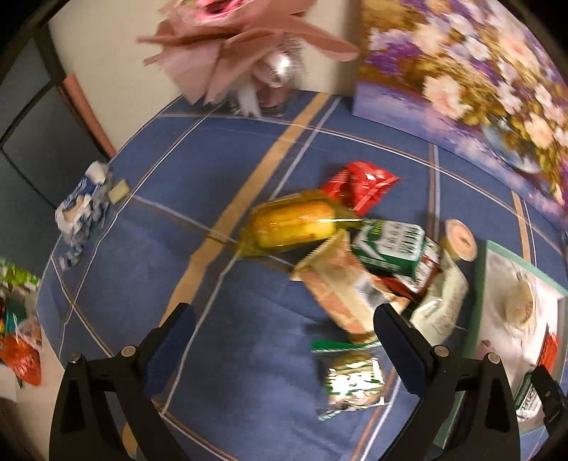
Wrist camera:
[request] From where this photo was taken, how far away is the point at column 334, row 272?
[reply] About 17.2 centimeters
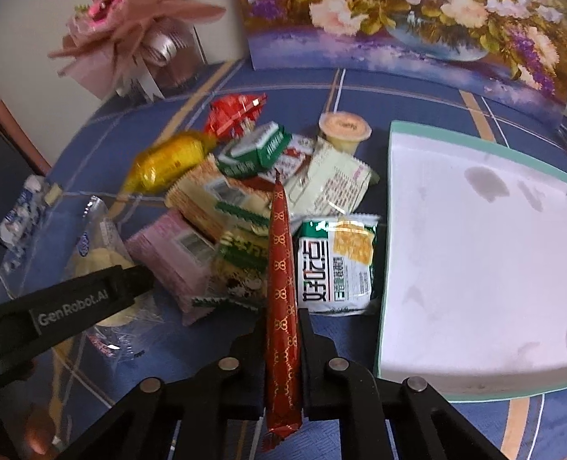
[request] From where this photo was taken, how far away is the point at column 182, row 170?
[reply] About 23.5 centimeters
